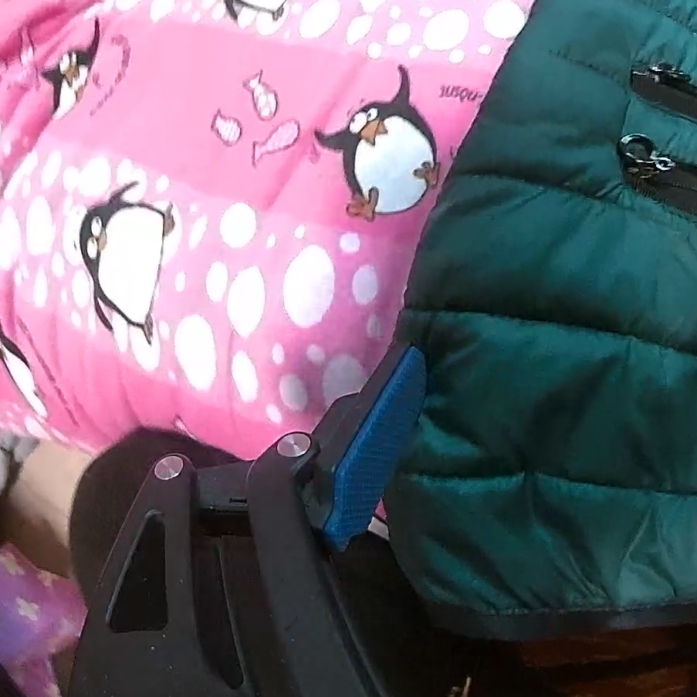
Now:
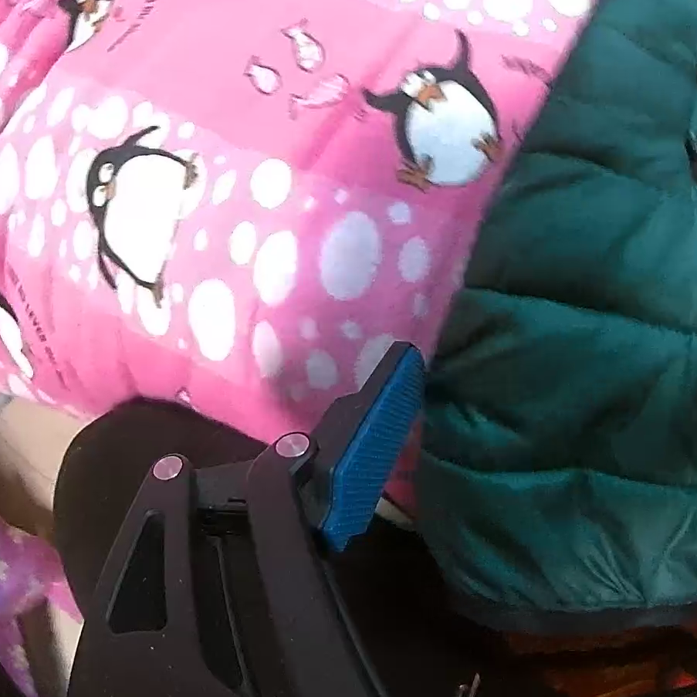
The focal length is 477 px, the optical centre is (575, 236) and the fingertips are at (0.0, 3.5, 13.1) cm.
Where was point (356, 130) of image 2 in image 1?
[310, 170]
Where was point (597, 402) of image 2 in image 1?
[538, 408]
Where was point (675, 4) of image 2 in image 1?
[608, 13]
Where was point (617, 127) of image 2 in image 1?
[544, 142]
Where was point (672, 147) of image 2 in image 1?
[604, 155]
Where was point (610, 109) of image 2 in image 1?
[536, 126]
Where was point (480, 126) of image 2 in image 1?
[421, 155]
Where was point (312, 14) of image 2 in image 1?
[267, 64]
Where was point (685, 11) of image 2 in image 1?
[618, 19]
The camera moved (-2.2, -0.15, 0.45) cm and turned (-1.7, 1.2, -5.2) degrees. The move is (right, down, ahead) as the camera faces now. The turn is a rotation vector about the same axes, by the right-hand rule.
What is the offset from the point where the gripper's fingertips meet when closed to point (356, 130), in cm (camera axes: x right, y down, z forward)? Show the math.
Same point in image 1: (310, 170)
Lens distortion: too large to triangulate
Depth ~ 13.8 cm
Right of the camera ~ -7.0 cm
Down from the camera ~ -3.4 cm
Offset = (right, down, depth) - fingertips = (-7.0, -3.4, 13.8) - (0.0, 3.5, 13.1) = (-7.0, -6.9, 0.7) cm
Between the fingers? no
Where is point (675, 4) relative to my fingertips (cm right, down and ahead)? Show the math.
Same point in image 1: (608, 13)
Lens distortion: too large to triangulate
Depth ~ 16.9 cm
Right of the camera ~ 3.9 cm
Down from the camera ~ -9.1 cm
Offset = (right, down, depth) - fingertips = (3.9, -9.1, 16.9) - (0.0, 3.5, 13.1) = (3.9, -12.6, 3.8) cm
Between the fingers? no
